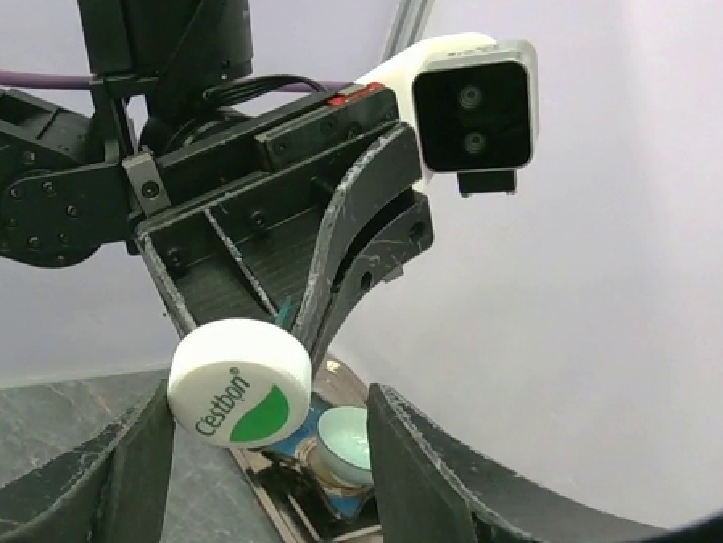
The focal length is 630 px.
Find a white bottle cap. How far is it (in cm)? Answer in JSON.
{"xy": [240, 377], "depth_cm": 13.5}
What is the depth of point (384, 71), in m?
0.23
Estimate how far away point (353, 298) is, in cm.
20.1
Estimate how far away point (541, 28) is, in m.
0.69
